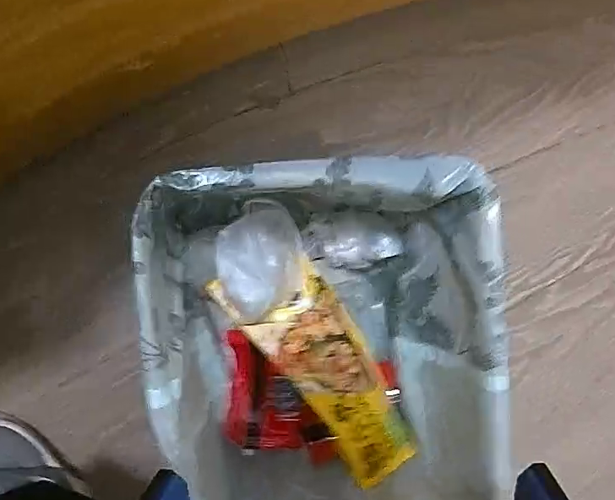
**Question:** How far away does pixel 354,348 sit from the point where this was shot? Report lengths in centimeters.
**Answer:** 40.0 cm

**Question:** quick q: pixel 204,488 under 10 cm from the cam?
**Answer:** no

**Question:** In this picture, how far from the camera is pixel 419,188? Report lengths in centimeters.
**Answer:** 29.2 cm

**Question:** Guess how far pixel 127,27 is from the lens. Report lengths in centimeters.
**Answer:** 23.8 cm

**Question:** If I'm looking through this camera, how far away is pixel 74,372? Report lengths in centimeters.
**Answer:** 41.5 cm

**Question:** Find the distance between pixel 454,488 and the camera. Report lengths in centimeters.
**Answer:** 34.4 cm

